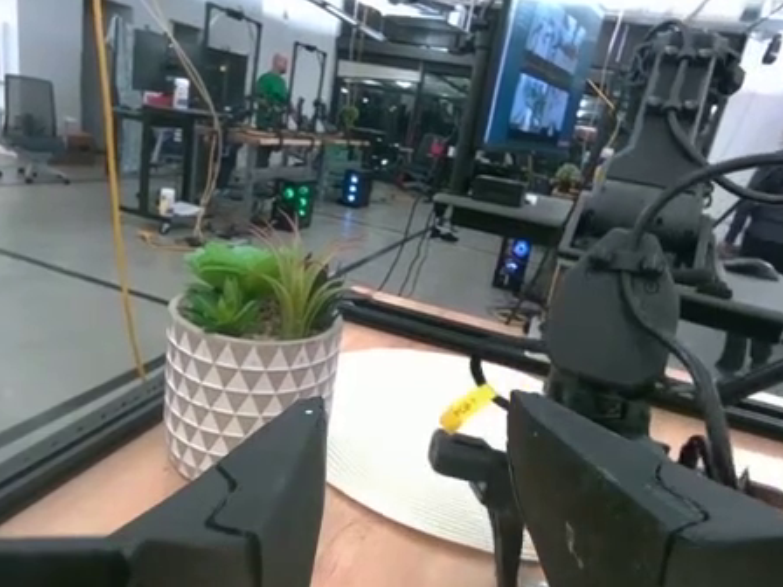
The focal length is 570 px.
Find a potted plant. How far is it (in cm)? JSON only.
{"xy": [256, 327], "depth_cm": 40.9}
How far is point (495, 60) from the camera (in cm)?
114.7
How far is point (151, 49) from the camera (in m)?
4.456
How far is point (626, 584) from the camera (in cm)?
6.6
